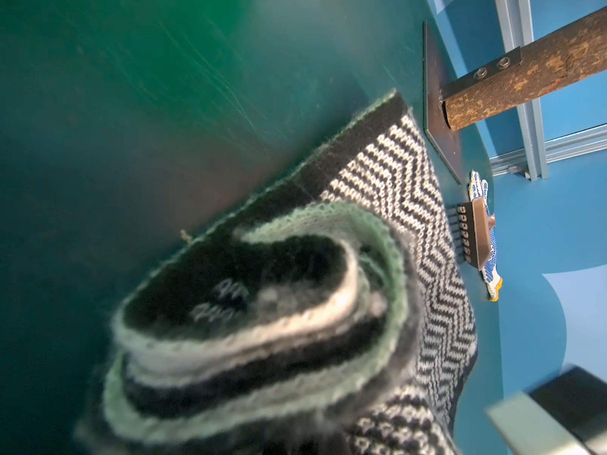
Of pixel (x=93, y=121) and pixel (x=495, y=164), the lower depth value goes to pixel (x=93, y=121).
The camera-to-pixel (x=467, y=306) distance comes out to 223 millimetres.
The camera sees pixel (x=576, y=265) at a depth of 487 millimetres.
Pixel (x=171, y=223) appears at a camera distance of 84 millimetres.
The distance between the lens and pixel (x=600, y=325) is 447 millimetres.
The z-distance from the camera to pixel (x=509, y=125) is 503 millimetres.
